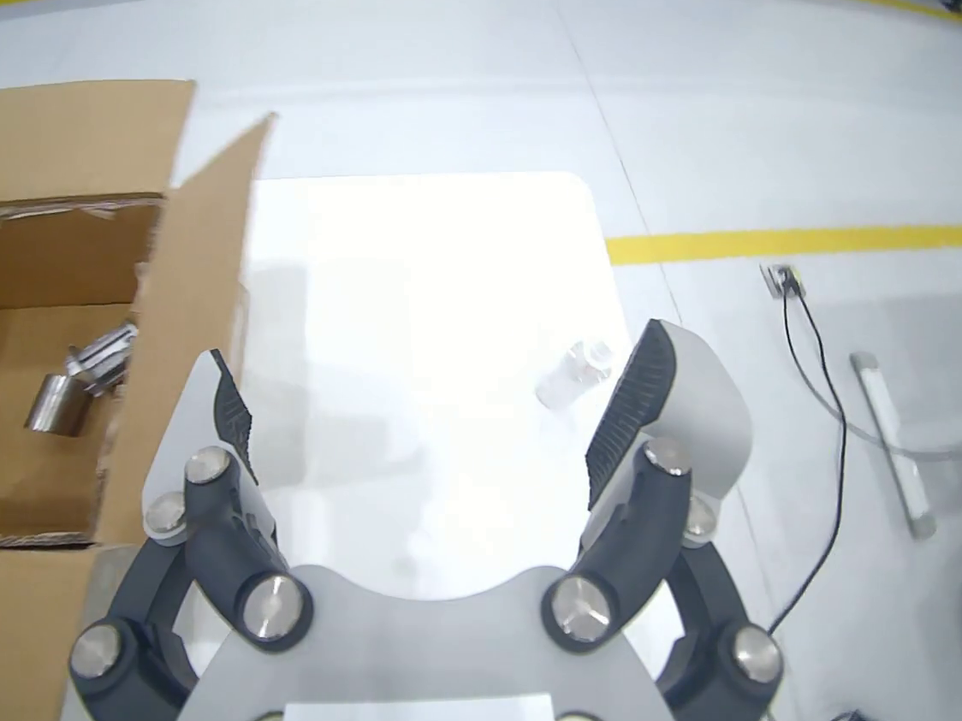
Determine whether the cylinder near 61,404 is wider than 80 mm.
Nope.
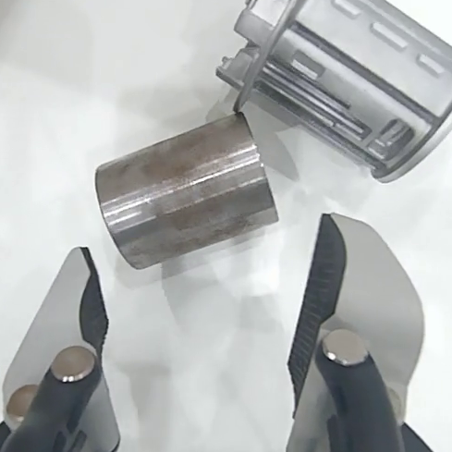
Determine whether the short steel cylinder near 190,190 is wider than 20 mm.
Yep.
